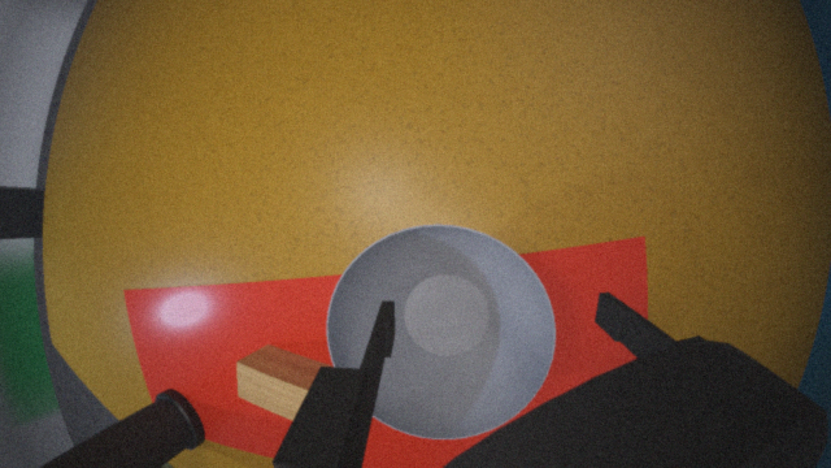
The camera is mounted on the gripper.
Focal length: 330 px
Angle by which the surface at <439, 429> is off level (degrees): 74
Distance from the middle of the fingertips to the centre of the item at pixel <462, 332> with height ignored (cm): 4.8
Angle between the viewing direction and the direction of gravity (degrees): 10
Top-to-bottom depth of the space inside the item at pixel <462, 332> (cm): 6.3
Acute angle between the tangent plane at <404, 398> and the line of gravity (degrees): 30
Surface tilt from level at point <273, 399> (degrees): 0
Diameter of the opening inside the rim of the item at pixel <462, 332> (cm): 14.2
